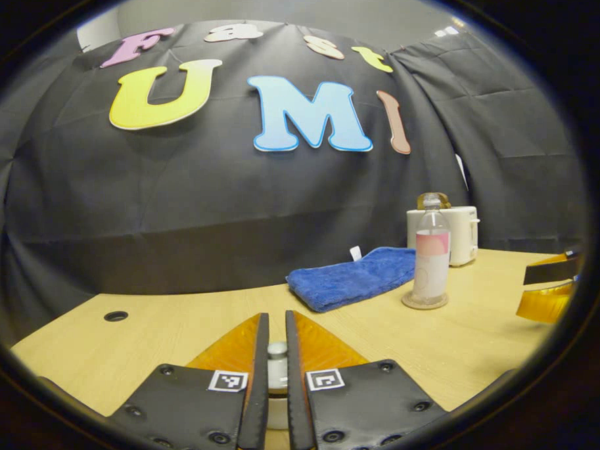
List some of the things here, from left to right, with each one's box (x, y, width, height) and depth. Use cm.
1. yellow letter U: [109, 59, 113, 71]; 41.8 cm
2. blue letter M: [247, 76, 126, 76]; 52.3 cm
3. blue towel: [286, 247, 129, 66]; 38.3 cm
4. clear plastic bottle: [402, 193, 49, 116]; 25.8 cm

